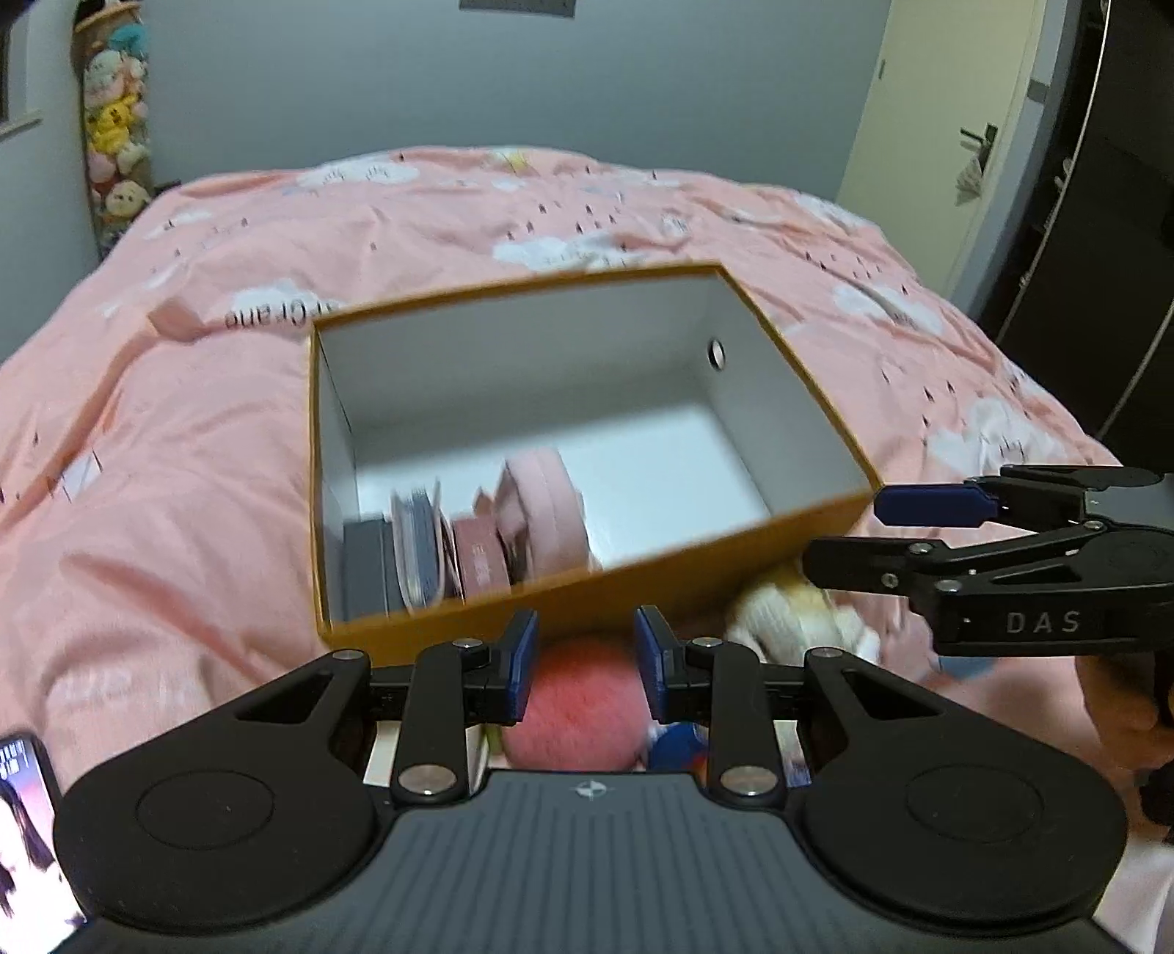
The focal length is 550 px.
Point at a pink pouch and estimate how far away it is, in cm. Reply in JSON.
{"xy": [536, 505], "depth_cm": 23.7}
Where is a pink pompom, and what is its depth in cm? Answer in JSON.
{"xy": [588, 717], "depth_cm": 24.1}
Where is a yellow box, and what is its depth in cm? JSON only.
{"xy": [706, 455], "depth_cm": 38.1}
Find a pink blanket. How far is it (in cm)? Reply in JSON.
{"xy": [156, 574], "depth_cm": 17.5}
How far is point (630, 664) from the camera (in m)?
0.263
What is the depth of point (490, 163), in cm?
83.7
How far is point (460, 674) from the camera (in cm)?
8.7
